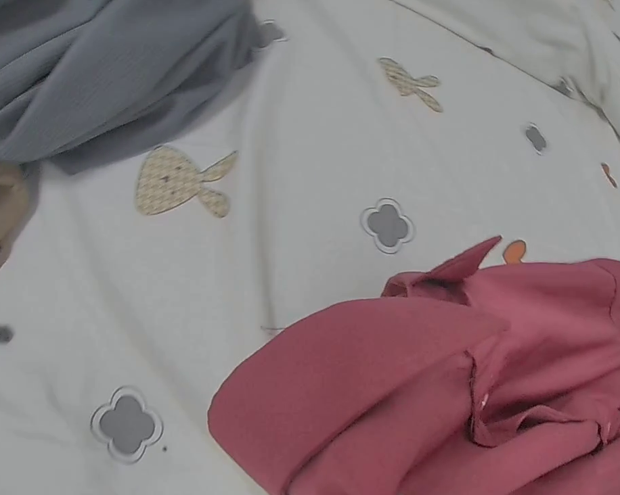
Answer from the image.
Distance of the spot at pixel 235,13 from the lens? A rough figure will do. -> 25 centimetres
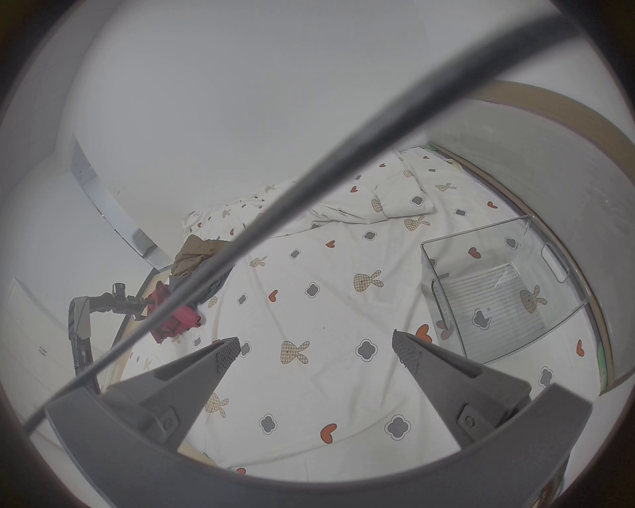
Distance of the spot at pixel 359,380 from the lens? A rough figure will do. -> 30 centimetres
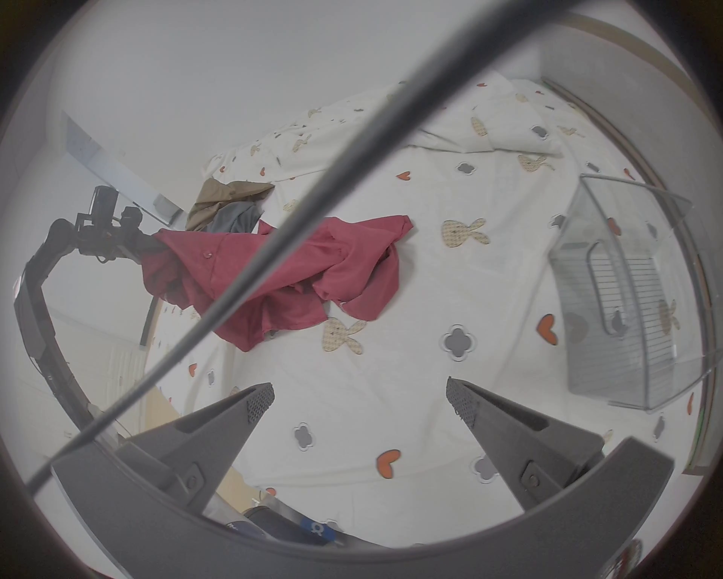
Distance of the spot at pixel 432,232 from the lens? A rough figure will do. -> 32 centimetres
